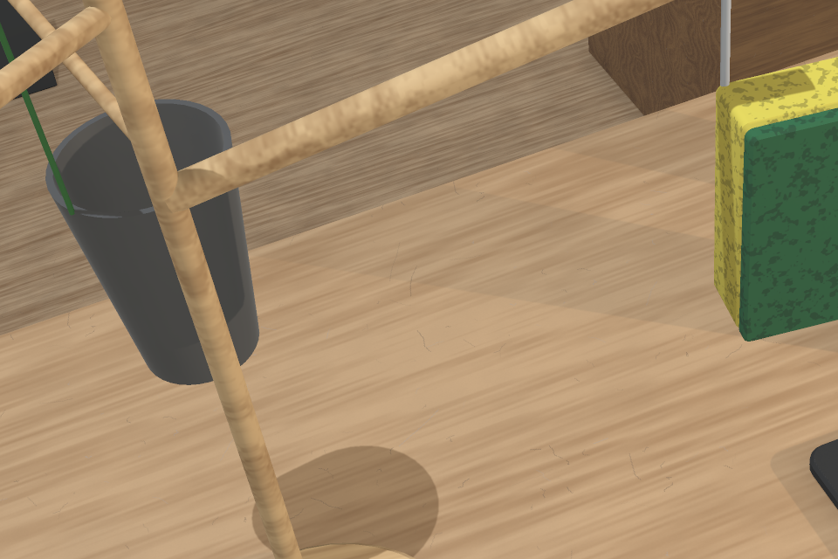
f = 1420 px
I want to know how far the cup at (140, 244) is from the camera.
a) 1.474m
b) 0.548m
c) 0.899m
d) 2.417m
b
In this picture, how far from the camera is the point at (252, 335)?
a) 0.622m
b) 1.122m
a
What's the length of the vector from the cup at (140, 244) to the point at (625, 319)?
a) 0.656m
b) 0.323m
b
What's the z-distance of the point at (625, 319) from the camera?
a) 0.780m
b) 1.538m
a
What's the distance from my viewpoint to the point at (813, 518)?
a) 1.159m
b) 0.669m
b
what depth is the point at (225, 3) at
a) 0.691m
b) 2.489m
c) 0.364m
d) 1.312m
b
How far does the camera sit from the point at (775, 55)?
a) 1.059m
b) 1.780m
b
